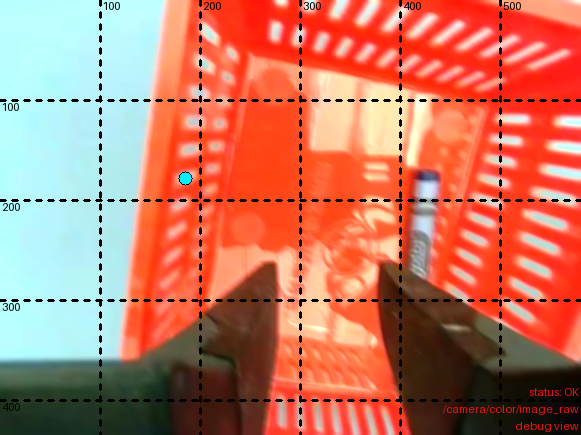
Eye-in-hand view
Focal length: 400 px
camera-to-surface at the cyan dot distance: 4.0 in
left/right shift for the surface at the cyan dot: left 1.5 in
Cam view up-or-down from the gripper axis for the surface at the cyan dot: up
